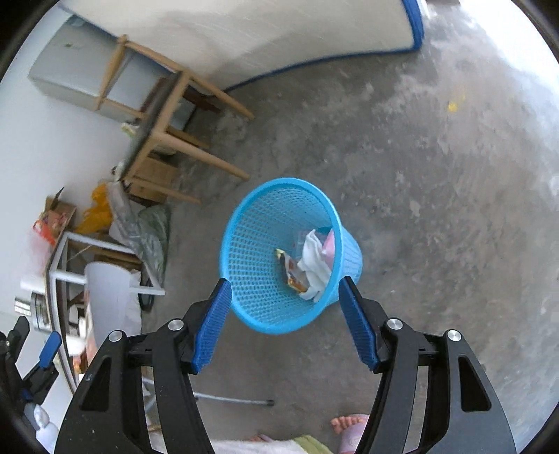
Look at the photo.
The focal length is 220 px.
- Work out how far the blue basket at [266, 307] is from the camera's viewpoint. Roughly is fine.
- 39 cm
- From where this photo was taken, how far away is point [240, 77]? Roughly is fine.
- 96 cm
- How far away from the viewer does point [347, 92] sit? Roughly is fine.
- 59 cm
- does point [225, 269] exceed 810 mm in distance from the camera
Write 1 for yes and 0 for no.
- 0
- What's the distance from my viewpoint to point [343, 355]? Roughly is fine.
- 43 cm
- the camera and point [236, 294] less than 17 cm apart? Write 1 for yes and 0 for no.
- 0
